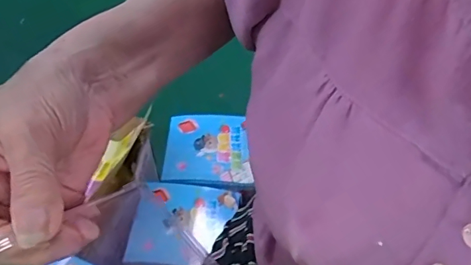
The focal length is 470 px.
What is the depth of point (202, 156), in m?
0.82
